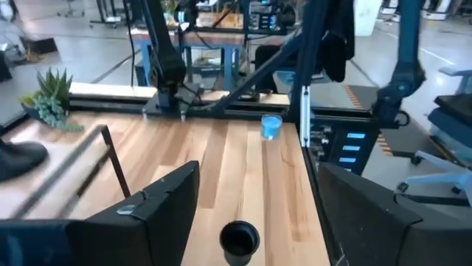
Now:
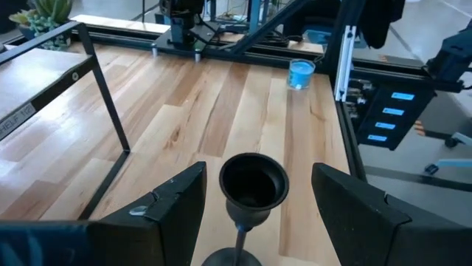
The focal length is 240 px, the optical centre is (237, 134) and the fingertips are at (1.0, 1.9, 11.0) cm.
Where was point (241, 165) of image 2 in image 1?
[231, 229]
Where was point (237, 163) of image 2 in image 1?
[229, 228]
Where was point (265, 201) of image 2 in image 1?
[247, 250]
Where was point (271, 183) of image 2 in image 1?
[250, 239]
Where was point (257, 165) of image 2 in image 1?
[241, 229]
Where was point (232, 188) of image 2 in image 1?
[226, 244]
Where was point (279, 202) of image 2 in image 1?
[255, 250]
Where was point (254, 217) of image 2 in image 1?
[241, 262]
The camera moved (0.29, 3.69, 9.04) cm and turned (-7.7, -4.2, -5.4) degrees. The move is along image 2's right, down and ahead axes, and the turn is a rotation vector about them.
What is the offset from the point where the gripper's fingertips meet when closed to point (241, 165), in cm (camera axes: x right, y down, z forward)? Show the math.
Match in image 1: (231, 229)
Lens distortion: small
Without the rotation = (231, 229) rotated by (7.7, 4.2, 5.4) degrees = (241, 193)
Parallax in y = 193 - 165 = 28 px
Pixels from centre = 193 - 134 = 59 px
Depth = (focal length * move down - pixels from centre * move ahead) / parallax = (240 * 3.69 - 59 * 9.04) / 28 = (885.6 - 533.36) / 28 = 352.24 / 28 = 12.6 cm
Right of the camera = (x - centre x) * depth / focal length = (241 - 237) * 12.6 / 240 = 0.2 cm
Down from the camera = (y - centre y) * depth / focal length = (165 - 134) * 12.6 / 240 = 1.6 cm
From the fingertips = (right, down, depth) - fingertips = (0.2, 1.6, 12.6) - (1.0, 1.9, 11.0) = (-0.8, -0.3, 1.6) cm
Between the fingers? no
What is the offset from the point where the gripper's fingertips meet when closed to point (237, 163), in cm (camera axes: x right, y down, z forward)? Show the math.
Match in image 1: (229, 228)
Lens distortion: small
Without the rotation = (229, 228) rotated by (7.7, 4.2, 5.4) degrees = (240, 192)
Parallax in y = 192 - 163 = 29 px
Pixels from centre = 192 - 134 = 58 px
Depth = (focal length * move down - pixels from centre * move ahead) / parallax = (240 * 3.69 - 58 * 9.04) / 29 = (885.6 - 524.32) / 29 = 361.28 / 29 = 12.5 cm
Right of the camera = (x - centre x) * depth / focal length = (237 - 237) * 12.5 / 240 = 0.0 cm
Down from the camera = (y - centre y) * depth / focal length = (163 - 134) * 12.5 / 240 = 1.5 cm
From the fingertips = (right, down, depth) - fingertips = (0.0, 1.5, 12.5) - (1.0, 1.9, 11.0) = (-1.0, -0.4, 1.5) cm
Between the fingers? no
